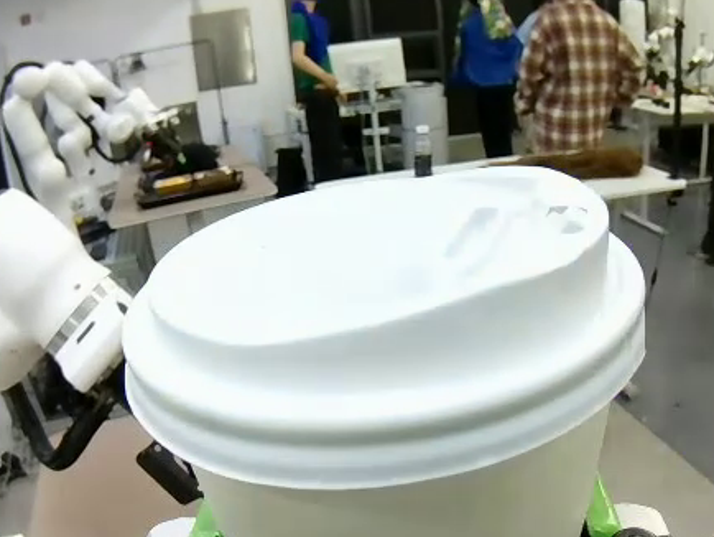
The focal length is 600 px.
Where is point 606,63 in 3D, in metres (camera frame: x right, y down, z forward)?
(1.003, -0.845, 2.199)

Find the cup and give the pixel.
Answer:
[387,394]

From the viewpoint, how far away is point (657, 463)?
5.679 feet

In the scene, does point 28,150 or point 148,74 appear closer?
point 28,150

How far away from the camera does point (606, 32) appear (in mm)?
2171

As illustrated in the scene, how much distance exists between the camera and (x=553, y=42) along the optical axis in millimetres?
2194

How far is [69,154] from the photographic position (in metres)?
2.67

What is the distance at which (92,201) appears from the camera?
2675mm

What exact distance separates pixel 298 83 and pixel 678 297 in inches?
137.35

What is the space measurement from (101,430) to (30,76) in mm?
1445

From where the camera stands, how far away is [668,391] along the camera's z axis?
2088mm

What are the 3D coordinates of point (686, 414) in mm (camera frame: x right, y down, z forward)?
(1222, 525, 1941)

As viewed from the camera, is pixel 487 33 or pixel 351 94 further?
pixel 351 94

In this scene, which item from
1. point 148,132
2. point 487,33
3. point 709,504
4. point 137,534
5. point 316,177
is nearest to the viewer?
point 137,534

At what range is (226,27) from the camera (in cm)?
571.0

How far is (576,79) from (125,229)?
1.89 m

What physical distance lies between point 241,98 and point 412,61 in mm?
1931

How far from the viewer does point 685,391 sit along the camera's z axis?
206.3cm
